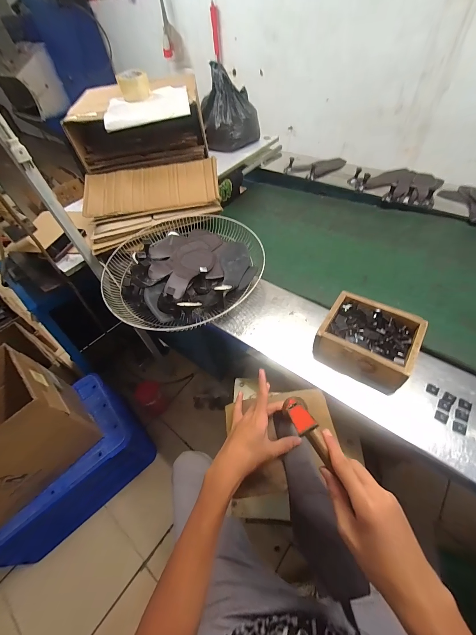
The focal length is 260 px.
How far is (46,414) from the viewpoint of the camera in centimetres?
75.9

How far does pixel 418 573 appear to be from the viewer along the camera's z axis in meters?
0.252

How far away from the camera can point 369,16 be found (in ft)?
4.048

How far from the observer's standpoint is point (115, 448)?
1.005 metres

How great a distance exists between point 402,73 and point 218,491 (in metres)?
1.941

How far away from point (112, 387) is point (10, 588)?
77.0 centimetres

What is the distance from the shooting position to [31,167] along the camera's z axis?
2.019 ft

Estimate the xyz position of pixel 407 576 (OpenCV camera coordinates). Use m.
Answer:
(0.163, 0.249, 0.247)

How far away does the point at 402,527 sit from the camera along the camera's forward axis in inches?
10.46

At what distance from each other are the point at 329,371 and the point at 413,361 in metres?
0.160

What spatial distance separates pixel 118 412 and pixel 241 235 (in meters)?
0.893

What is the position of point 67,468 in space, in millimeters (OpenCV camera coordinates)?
(-613, 542, 939)

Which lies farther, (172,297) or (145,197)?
(145,197)

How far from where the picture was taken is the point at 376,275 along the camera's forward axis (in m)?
0.719

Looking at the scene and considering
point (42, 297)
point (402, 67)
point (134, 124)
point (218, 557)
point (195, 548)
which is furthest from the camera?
point (402, 67)

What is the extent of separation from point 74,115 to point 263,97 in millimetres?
1451

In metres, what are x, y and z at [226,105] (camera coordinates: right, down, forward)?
(-0.050, -0.930, 1.140)

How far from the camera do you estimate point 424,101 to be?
1.325m

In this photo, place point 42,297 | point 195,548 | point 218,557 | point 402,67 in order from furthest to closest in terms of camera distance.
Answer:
point 402,67 → point 42,297 → point 218,557 → point 195,548

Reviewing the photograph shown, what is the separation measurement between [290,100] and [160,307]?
187.2 cm

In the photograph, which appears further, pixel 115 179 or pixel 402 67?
pixel 402 67

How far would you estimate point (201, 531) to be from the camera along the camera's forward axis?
1.121ft

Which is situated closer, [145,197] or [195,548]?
[195,548]
